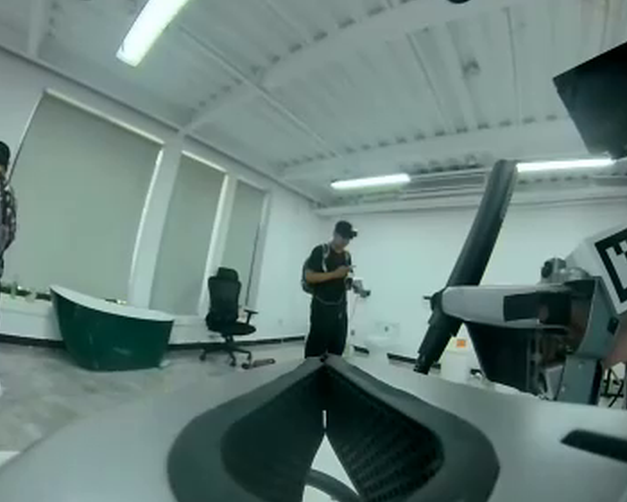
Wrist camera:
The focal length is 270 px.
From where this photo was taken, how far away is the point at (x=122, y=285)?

The camera depth at the point at (x=122, y=285) is 3.07 m.

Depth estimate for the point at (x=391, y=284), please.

The range from the camera to the point at (x=391, y=284) is 4.64 m.

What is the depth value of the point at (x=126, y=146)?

In camera coordinates, the point at (x=126, y=146) has a depth of 2.96 m.

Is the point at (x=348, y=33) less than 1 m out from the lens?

Nope

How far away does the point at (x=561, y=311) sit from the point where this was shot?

The point at (x=561, y=311) lies at roughly 0.17 m from the camera.

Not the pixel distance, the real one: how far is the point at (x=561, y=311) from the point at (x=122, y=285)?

A straight line from the point at (x=561, y=311) to the point at (x=122, y=285) would be 3.95 m long.

